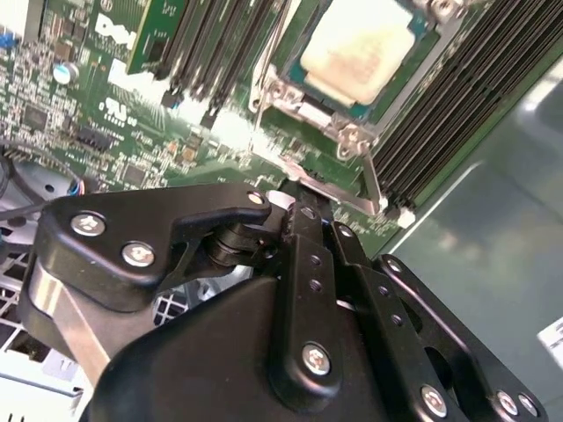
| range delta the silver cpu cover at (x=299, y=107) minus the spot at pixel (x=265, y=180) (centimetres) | -2.9 |
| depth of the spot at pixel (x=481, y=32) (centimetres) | 16.4 |
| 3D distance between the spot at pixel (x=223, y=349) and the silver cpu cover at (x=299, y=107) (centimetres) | 14.2 |
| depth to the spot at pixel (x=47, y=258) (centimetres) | 6.6 |
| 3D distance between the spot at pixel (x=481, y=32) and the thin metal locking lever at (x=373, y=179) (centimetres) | 8.5 |
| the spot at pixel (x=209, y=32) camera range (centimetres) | 16.3 |
